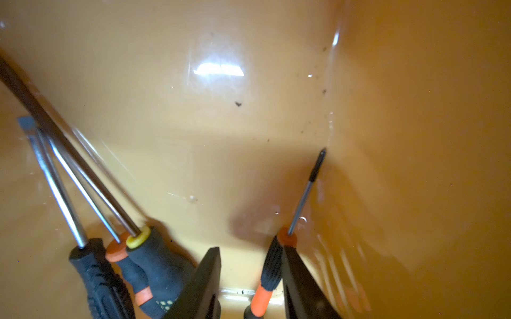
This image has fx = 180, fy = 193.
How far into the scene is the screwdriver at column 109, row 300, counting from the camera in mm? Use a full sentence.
The screwdriver at column 109, row 300 has a depth from the camera of 119 mm.
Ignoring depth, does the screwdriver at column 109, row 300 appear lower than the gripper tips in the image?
Yes.
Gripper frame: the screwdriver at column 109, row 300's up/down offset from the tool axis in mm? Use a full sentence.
In tool coordinates, the vertical delta from the gripper's pointing axis to the screwdriver at column 109, row 300 is 45 mm down.
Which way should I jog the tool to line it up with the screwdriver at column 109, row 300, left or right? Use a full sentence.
The screwdriver at column 109, row 300 is positioned to the gripper's left.
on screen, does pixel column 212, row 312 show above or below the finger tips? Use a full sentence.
Pixel column 212, row 312 appears below the finger tips in the photo.
